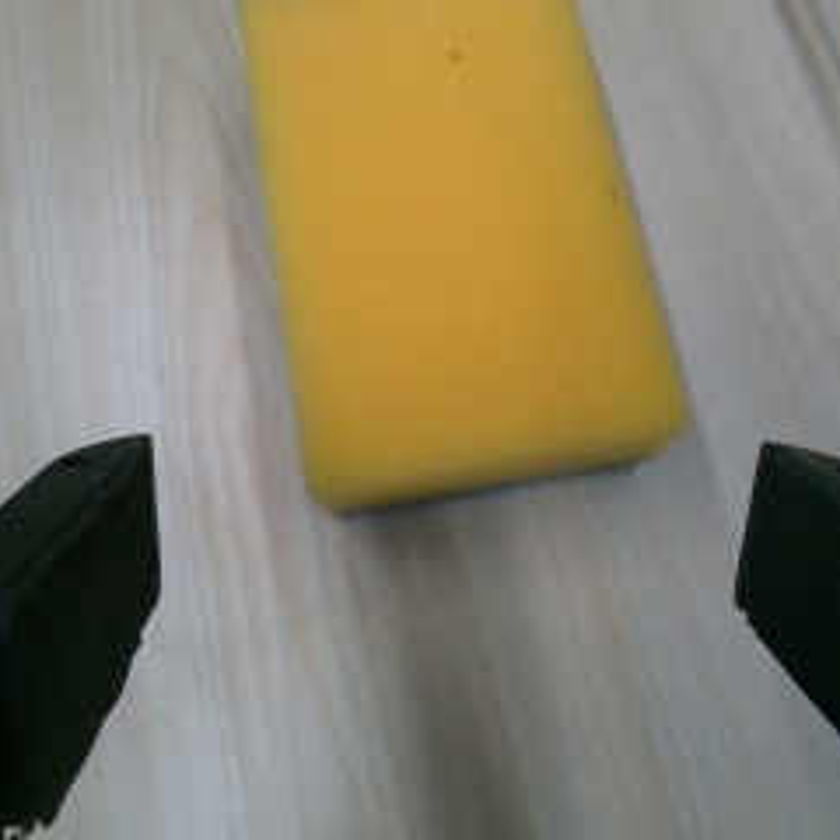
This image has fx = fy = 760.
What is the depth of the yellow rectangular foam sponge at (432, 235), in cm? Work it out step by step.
Actual size ≈ 7.1 cm
Edge pixels: (273, 258), (630, 207)
Size in the image = √((630 − 273)² + (258 − 207)²) = 361 px
Distance from the camera = focal length × actual size / size in the image = 760 × 7.1 / 361 = 14.9 cm
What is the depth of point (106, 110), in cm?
19.8
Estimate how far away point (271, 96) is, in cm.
16.0
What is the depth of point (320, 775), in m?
0.16
